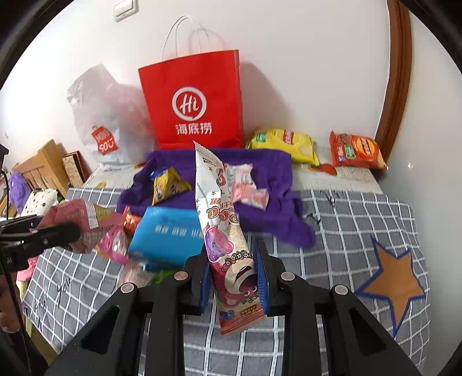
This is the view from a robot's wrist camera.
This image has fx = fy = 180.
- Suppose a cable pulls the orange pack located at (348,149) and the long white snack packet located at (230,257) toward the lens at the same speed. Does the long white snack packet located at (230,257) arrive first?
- Yes
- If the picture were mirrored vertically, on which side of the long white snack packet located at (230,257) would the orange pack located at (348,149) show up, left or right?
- Right
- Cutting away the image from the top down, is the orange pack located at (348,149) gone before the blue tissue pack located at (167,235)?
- Yes
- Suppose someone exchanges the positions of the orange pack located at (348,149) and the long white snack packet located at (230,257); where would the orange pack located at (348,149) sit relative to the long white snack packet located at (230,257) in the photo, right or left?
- Left
